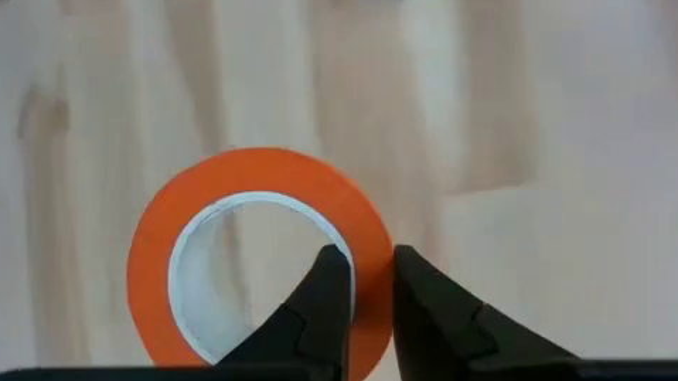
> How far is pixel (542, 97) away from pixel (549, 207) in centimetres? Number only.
4.3
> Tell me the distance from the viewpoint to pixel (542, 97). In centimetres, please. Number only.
17.9
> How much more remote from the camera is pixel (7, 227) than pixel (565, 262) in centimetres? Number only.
7.4
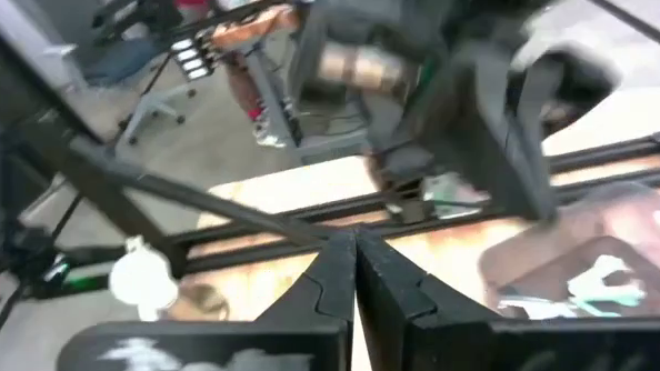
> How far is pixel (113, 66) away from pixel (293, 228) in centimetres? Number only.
258.4
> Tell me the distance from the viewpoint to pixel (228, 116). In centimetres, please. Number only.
252.6
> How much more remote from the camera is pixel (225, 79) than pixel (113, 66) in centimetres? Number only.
51.5
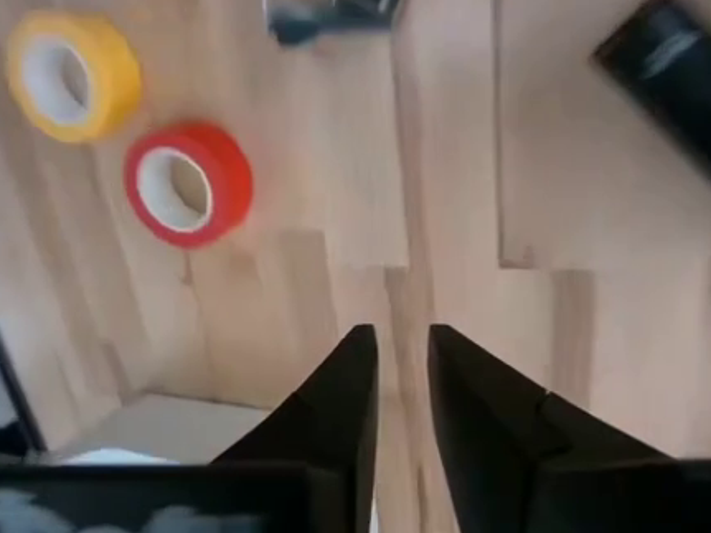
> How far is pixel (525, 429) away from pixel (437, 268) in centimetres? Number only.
20.3
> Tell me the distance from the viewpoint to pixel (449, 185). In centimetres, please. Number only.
24.7
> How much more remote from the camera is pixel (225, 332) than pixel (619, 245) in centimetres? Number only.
9.1
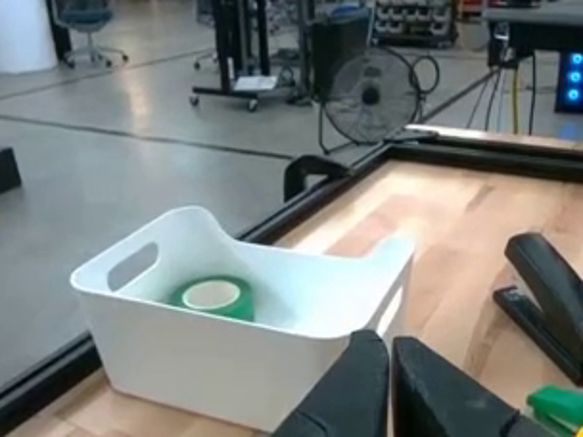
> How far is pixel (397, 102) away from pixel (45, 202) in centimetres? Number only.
192.9
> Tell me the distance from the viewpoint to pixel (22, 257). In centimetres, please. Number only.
252.1
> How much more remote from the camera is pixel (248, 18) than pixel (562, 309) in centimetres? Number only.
409.8
